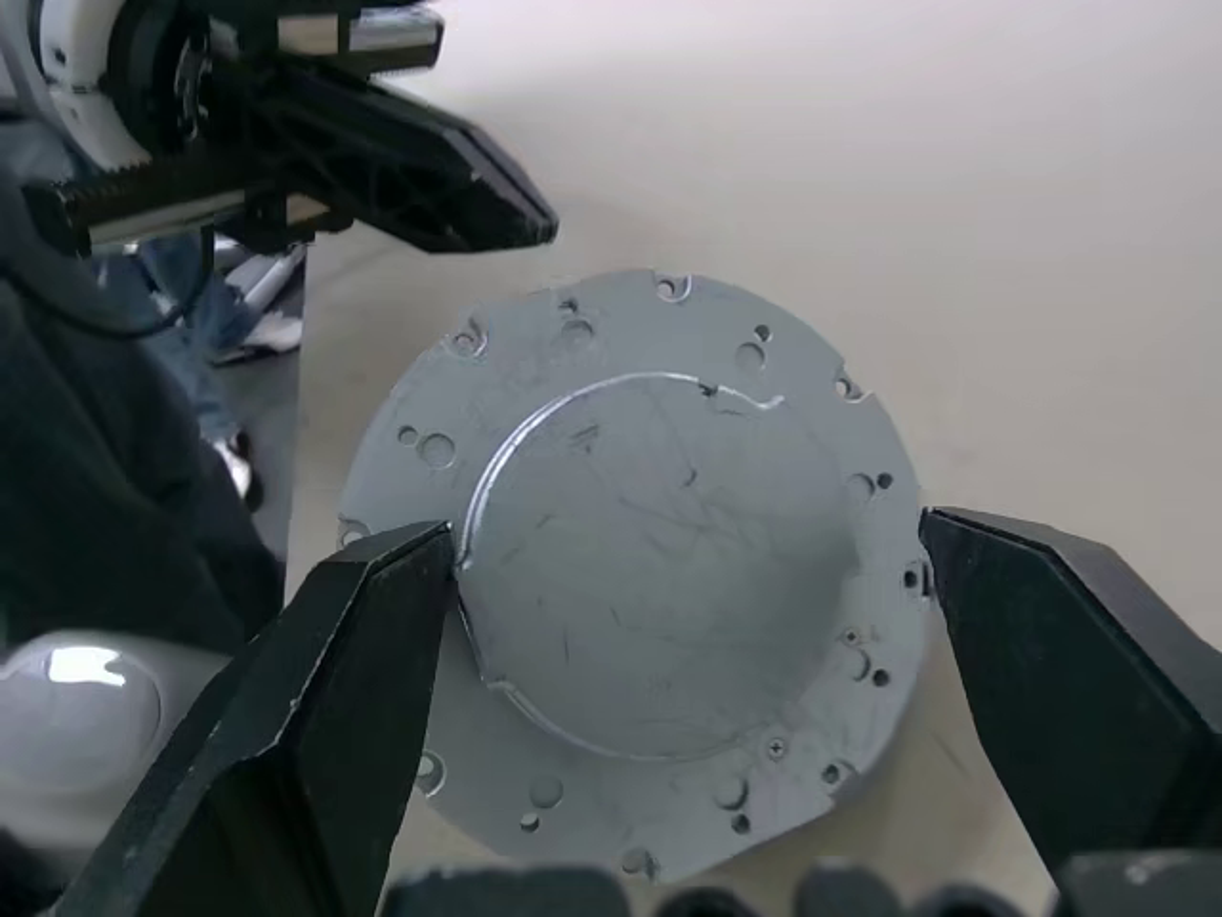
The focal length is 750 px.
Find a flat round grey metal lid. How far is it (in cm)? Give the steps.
Position in the image: (650, 591)
Edges: (563, 285), (726, 861)
Apparent span = sqrt((726 - 563)**2 + (861 - 285)**2) = 599 px
True span ~ 8.5 cm
Distance from the camera = focal length * true span / apparent span = 750 * 8.5 / 599 = 10.6 cm
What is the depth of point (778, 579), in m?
0.107
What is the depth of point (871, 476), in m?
0.110
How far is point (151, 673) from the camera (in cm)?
31.7
